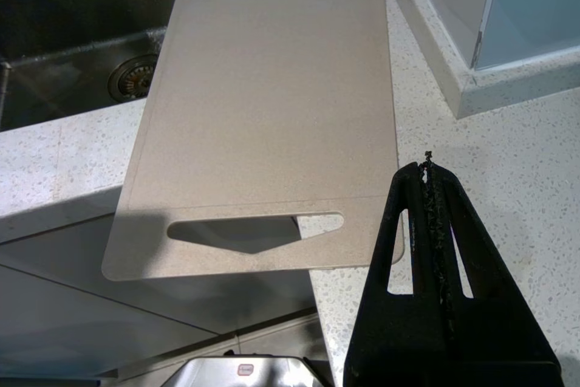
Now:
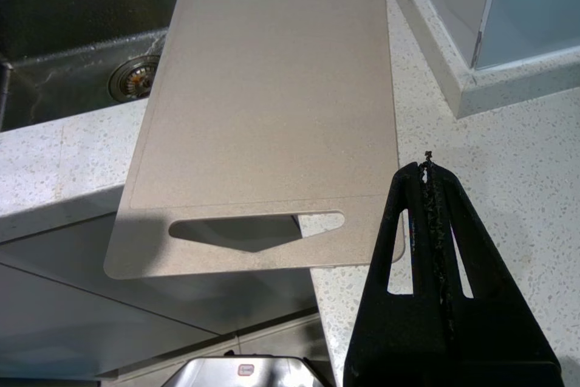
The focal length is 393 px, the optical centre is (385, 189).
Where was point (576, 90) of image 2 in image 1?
[577, 90]
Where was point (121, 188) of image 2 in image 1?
[119, 188]
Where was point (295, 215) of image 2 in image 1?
[294, 217]
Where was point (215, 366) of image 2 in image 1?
[215, 366]
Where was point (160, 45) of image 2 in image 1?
[158, 44]
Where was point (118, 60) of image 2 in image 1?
[116, 59]
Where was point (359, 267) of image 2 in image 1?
[359, 268]
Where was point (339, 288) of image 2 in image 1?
[338, 290]
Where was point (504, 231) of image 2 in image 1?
[505, 232]
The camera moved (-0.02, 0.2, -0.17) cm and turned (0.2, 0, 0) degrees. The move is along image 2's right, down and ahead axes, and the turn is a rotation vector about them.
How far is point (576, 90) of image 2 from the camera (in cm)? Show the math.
Match in image 1: (577, 90)
Lens distortion: small
Corrected for the turn = (577, 90) rotated by (-0.2, 0, 0) degrees = (577, 91)
Parallax in x = 577 - 576 = 1 px, too small to triangulate
Depth by eye ≈ 39.8 cm
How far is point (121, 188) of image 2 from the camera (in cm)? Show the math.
Match in image 1: (119, 188)
Lens distortion: small
Corrected for the turn = (119, 188) rotated by (-0.2, 0, 0) degrees = (119, 189)
Parallax in x = 119 - 121 = -2 px, too small to triangulate
Depth by eye ≈ 37.0 cm
